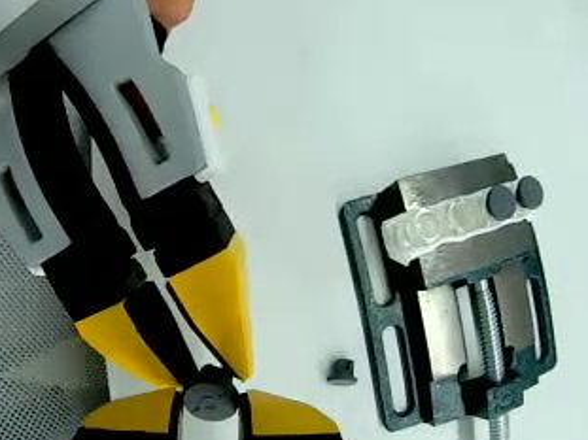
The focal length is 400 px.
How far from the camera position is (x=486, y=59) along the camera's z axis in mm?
286

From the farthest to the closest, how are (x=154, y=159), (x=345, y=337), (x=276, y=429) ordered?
(x=345, y=337), (x=154, y=159), (x=276, y=429)

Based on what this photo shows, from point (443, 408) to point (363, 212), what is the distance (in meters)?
0.136

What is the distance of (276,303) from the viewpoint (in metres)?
0.249

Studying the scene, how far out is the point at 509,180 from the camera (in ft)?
0.720

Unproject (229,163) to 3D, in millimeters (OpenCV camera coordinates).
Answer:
(-43, -39, 268)

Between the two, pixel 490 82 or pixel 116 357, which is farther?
pixel 490 82

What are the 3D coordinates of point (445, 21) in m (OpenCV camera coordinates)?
(0.136, -0.162, 0.293)

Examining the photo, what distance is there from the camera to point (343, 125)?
10.76 inches

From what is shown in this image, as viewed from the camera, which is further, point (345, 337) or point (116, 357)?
point (345, 337)

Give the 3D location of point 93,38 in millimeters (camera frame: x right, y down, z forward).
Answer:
(-55, -52, 95)

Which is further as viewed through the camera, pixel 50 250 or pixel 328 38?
pixel 328 38

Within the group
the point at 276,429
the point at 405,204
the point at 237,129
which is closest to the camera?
the point at 276,429

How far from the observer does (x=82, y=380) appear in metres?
0.294

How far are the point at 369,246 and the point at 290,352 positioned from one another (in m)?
0.083

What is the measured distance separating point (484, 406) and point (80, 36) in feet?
0.851

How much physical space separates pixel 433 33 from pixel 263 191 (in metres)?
0.194

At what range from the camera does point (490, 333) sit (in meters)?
0.209

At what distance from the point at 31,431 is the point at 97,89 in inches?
11.40

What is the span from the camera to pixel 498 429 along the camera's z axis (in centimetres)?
19.6

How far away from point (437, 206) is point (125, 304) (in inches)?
6.66

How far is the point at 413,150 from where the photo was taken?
0.270 m

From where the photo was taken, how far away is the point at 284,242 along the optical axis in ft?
0.843
